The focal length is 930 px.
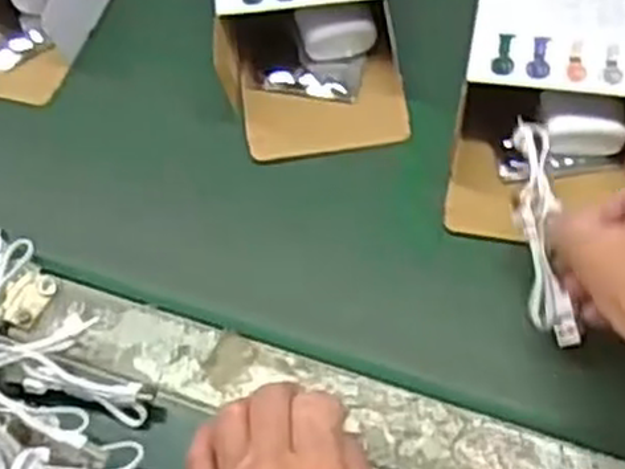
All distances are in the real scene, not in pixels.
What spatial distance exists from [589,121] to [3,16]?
38.2 centimetres

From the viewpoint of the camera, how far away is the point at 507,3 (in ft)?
1.669

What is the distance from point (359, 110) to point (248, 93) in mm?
68

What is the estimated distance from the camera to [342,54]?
0.554 m

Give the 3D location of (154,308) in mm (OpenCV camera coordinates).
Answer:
(-83, 38, 493)

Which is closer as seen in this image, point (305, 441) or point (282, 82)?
point (305, 441)

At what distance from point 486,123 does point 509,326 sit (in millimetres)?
127

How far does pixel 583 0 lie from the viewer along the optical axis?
1.650 ft

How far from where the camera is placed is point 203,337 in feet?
1.575

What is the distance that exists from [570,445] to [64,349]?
253 millimetres

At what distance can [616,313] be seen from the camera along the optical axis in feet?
1.196

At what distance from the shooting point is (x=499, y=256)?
476 millimetres

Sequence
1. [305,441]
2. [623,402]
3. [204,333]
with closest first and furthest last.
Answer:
[305,441], [623,402], [204,333]

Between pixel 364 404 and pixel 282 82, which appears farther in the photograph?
pixel 282 82

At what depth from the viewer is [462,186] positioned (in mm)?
505

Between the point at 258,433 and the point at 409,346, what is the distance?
3.92 inches

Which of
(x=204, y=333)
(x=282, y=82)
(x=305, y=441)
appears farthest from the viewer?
(x=282, y=82)

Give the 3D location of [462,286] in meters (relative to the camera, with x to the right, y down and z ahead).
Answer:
(0.077, 0.027, 0.473)

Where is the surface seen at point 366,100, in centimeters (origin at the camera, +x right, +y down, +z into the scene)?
(3.2, -8.0, 54.8)

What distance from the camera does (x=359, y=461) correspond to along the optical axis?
16.38 inches

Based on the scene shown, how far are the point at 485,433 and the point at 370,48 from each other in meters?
0.241

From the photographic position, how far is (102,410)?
17.71 inches

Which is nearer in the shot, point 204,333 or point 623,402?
point 623,402
